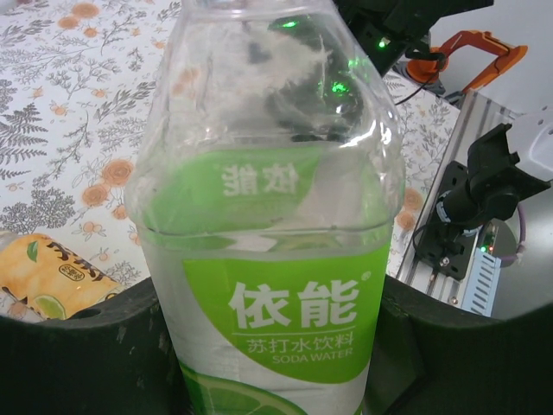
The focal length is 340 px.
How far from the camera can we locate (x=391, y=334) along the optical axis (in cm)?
7.5

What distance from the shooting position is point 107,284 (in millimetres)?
317

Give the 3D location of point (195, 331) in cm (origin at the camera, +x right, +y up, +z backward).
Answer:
(-1.7, -2.7, -7.5)

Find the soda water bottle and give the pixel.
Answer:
[271, 216]

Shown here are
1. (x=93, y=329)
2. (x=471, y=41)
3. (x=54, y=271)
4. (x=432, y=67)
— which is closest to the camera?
(x=93, y=329)

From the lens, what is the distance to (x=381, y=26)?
271 mm

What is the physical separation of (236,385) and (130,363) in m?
0.03

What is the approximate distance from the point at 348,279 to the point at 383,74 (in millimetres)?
288

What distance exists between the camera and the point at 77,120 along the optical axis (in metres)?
0.46

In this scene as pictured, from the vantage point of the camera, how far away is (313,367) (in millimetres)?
78

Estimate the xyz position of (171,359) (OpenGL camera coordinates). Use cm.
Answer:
(-2.6, -3.8, -8.5)

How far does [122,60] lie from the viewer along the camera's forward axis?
52.1 cm

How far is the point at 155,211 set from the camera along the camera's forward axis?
6.5 cm

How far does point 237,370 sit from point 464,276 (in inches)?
18.09

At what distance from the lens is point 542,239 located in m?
0.52

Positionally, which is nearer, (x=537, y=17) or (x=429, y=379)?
(x=429, y=379)

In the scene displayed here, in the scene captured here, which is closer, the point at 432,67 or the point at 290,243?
the point at 290,243

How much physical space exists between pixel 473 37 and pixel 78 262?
27.64 inches
